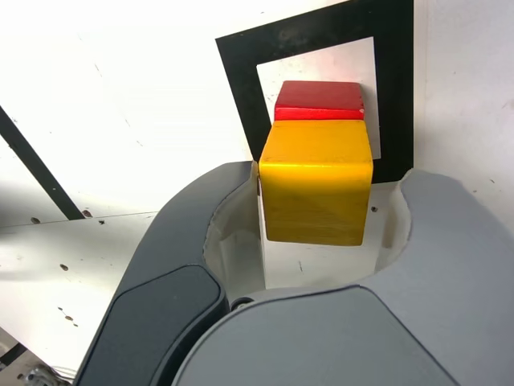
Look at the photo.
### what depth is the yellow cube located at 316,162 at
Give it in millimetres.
Approximately 112mm.

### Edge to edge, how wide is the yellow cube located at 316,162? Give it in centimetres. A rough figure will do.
Approximately 4cm.

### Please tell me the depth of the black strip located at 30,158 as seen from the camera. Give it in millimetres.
Approximately 248mm.

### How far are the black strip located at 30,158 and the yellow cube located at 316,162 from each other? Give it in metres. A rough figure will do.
Approximately 0.24m.

